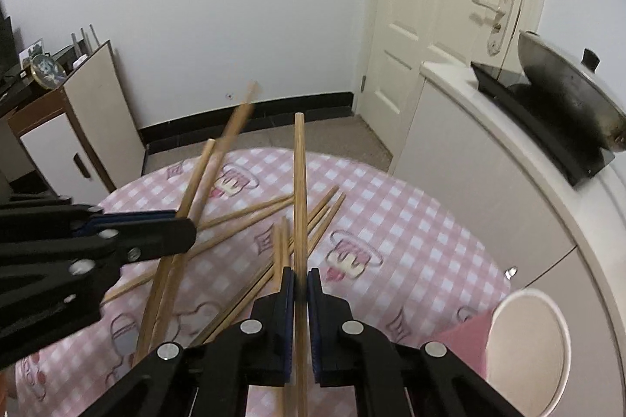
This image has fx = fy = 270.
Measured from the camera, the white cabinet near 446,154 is 408 mm away.
